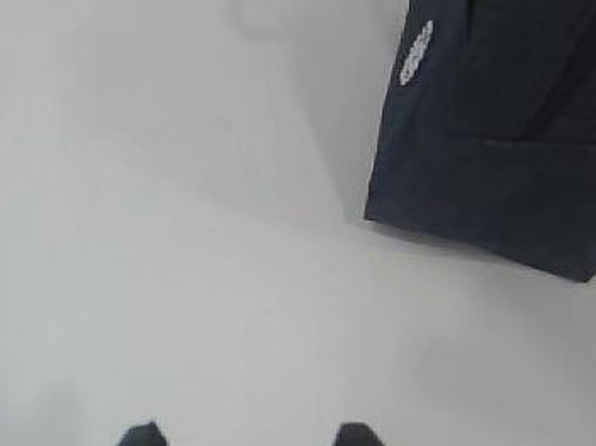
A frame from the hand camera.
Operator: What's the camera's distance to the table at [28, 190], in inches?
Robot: The table at [28, 190] sits about 18.6 in away.
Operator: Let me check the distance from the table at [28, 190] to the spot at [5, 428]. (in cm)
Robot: approx 15.1 cm
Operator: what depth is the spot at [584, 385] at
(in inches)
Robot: Estimated at 15.7 in.
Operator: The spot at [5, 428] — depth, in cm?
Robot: 37.6 cm or so.
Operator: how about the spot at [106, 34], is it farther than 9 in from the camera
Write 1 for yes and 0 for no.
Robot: 1
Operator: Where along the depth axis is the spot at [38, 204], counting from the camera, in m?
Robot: Its depth is about 0.467 m.
